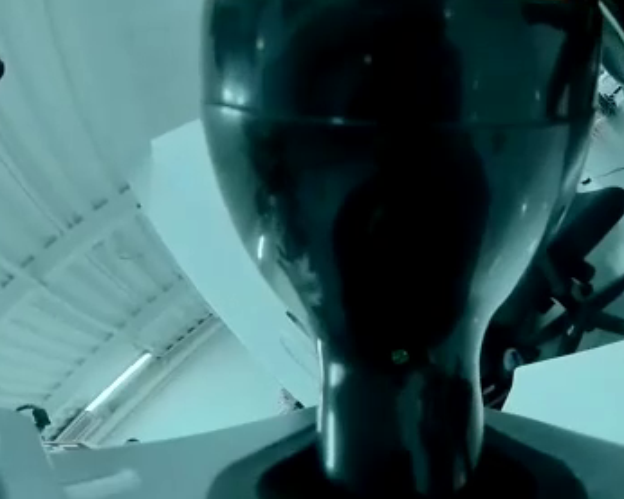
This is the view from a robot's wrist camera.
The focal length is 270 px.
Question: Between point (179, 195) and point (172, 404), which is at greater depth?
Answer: point (172, 404)

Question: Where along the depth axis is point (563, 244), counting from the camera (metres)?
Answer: 0.42

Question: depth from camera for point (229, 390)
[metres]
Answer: 3.60

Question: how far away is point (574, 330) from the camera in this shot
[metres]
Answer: 0.43

